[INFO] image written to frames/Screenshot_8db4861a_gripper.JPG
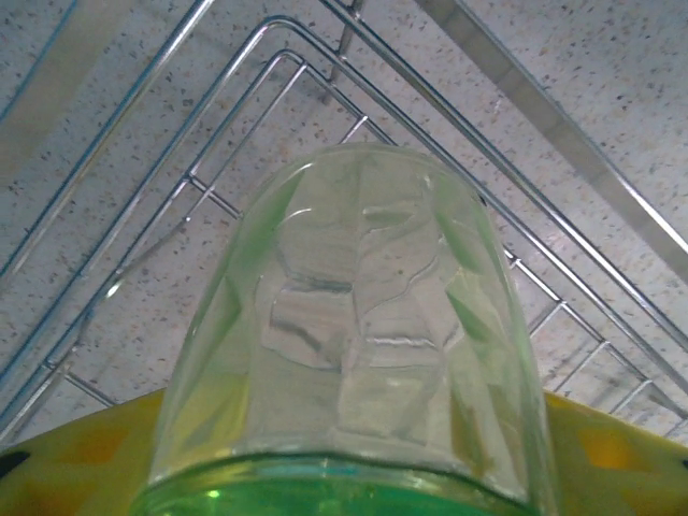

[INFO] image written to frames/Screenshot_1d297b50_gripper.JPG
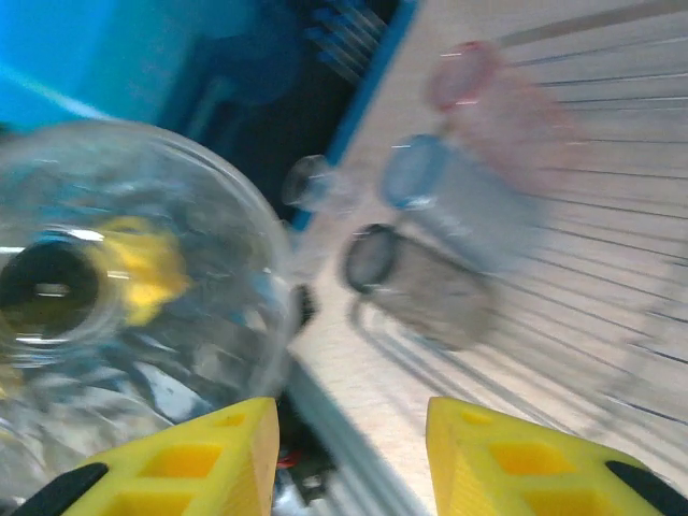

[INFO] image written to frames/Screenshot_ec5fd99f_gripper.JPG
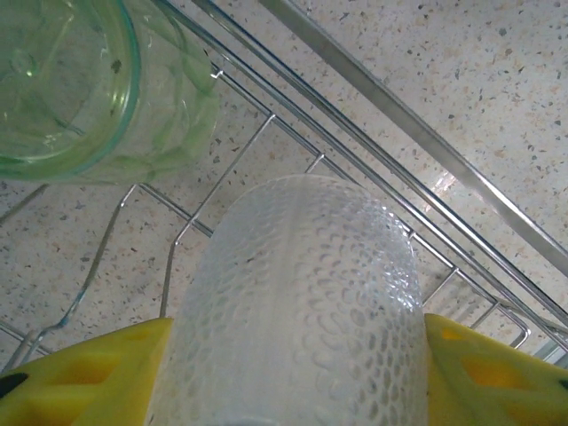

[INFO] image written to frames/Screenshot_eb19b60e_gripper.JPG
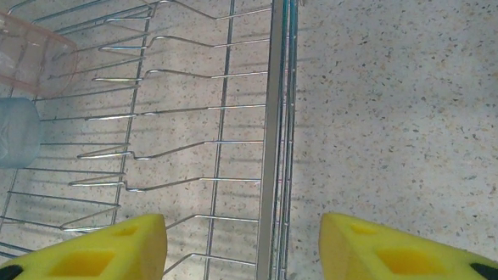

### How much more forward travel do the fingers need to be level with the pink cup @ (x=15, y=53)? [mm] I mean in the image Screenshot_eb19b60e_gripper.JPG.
286 millimetres

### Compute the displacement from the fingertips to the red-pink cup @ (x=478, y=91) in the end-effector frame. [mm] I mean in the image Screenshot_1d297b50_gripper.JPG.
Right 99 millimetres / up 48 millimetres / forward 277 millimetres

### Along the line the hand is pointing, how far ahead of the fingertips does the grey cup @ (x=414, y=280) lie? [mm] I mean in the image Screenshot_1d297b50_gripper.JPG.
250 millimetres

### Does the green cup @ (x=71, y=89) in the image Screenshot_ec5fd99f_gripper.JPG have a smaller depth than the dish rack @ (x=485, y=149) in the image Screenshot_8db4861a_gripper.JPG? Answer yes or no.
Yes

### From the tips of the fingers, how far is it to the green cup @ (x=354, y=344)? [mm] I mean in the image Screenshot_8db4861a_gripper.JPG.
38 millimetres

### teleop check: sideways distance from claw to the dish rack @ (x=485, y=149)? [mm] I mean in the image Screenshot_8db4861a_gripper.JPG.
Right 62 millimetres

